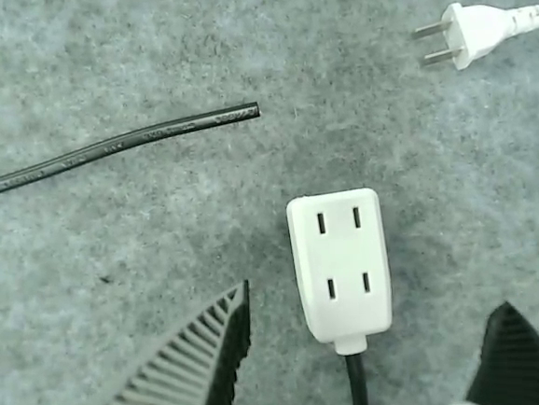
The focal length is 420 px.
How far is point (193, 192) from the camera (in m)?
0.158
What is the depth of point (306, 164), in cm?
16.4
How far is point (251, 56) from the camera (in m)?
0.167
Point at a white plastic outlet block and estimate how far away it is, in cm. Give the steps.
Pixel: (336, 266)
Opposite edges: (330, 193), (354, 353)
Size in the image = √((354 - 330)² + (353 - 193)²) = 162 px
Real size ≈ 5.6 cm
Depth = focal length · real size / size in the image = 420 · 5.6 / 162 = 14.5 cm
